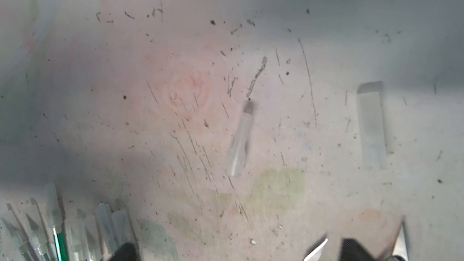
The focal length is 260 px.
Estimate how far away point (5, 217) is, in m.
0.29
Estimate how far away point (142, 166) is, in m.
0.22
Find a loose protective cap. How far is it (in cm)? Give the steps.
Position in the image: (242, 141)
Edge pixels: (233, 176), (247, 100)
Apparent size = sqrt((247 - 233)^2 + (176 - 100)^2) = 77 px
Physical size: about 5.3 cm
Distance from the camera = focal length * physical size / apparent size = 260 * 5.3 / 77 = 17.9 cm
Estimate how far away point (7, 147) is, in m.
0.28
